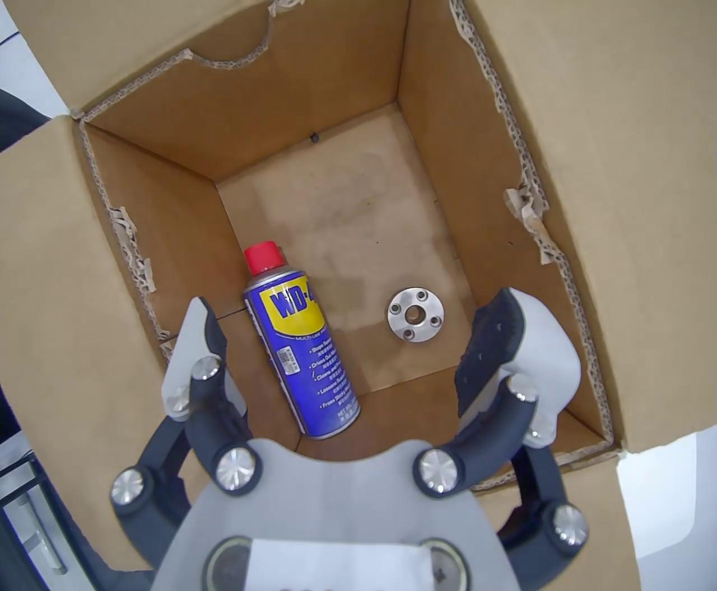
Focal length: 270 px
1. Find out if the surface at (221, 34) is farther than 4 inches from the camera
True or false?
true
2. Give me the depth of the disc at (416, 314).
about 11.1 inches
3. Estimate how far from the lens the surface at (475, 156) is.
about 6.7 inches
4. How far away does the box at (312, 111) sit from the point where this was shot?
about 9.4 inches
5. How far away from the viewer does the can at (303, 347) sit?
about 9.6 inches
